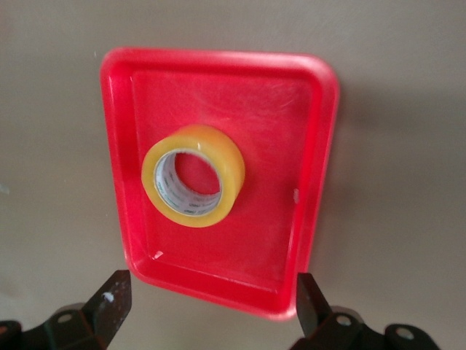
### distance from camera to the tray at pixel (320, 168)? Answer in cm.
approx. 29.4 cm

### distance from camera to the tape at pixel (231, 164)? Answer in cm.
approx. 31.8 cm

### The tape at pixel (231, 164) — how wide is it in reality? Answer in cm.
approx. 12.5 cm

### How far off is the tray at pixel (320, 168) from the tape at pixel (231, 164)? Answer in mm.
approx. 95 mm

